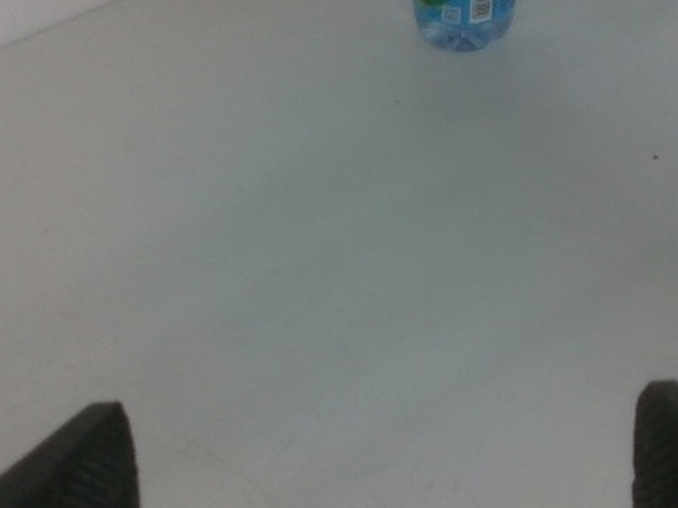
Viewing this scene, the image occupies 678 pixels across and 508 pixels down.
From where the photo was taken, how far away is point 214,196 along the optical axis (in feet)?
1.60

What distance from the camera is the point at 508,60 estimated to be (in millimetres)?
535

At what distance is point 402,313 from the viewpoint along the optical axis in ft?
1.36

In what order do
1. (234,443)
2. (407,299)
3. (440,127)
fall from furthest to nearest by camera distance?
(440,127), (407,299), (234,443)

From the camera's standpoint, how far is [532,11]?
56.7 cm

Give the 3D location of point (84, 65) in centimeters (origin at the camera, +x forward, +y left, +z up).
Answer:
(58.8, 18.1, 13.4)

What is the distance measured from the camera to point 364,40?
57.0 cm

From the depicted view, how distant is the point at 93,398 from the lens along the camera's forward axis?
1.328 ft

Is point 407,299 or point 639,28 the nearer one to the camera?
point 407,299

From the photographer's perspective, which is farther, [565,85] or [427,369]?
[565,85]

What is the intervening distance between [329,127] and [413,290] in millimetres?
142

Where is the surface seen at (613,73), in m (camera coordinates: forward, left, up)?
(0.513, -0.174, 0.115)

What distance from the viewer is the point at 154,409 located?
15.63 inches

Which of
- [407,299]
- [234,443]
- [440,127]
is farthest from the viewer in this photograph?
[440,127]

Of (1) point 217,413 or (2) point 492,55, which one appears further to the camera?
(2) point 492,55

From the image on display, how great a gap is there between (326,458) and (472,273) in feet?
0.41

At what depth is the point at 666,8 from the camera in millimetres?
549

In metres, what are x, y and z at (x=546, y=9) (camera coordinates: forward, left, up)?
(0.567, -0.145, 0.171)

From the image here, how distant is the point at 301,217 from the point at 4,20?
0.901ft

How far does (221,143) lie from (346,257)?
0.13m

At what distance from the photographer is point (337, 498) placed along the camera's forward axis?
35.6 centimetres

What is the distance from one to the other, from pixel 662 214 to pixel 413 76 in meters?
0.19

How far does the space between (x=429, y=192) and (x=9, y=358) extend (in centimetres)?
24.0
